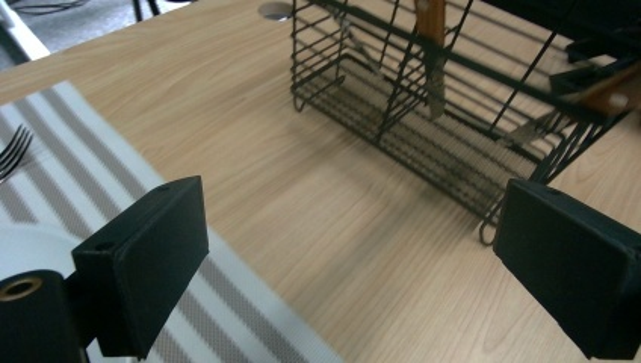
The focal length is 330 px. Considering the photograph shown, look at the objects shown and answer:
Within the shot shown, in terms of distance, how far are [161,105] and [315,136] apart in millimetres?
151

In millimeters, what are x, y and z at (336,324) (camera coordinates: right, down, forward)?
(11, 90, 206)

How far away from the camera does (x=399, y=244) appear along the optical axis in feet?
0.792

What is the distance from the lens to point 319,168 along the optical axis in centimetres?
27.8

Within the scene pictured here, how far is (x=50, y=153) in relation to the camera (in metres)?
0.268

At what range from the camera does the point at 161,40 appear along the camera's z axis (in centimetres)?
37.1

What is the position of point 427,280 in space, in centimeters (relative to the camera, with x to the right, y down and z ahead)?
(7.5, 6.9, 22.6)

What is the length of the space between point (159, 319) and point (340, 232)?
18.1 cm

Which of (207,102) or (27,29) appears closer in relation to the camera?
(207,102)

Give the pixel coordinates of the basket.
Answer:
(445, 120)

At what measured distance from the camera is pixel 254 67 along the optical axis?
1.158ft

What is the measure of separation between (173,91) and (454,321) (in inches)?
12.36

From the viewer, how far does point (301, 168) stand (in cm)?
27.6

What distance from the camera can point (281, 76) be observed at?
34.7cm

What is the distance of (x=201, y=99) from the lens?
12.57 inches

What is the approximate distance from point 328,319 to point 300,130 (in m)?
0.166

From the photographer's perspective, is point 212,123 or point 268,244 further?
point 212,123

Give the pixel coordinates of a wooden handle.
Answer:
[433, 18]

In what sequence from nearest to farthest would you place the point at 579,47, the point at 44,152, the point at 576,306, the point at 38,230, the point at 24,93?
the point at 576,306, the point at 38,230, the point at 44,152, the point at 24,93, the point at 579,47
